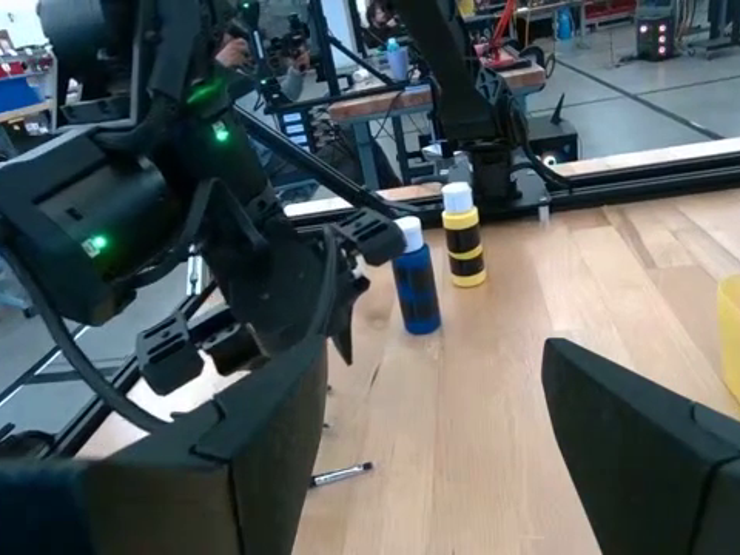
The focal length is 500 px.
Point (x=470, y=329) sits 16.8in from the camera.
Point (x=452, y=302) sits 18.6in from the camera.
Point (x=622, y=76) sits 192.9in from the camera.
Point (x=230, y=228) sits 10.9in from the camera.
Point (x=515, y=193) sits 24.3in from the camera.
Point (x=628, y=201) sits 23.0in from the camera.
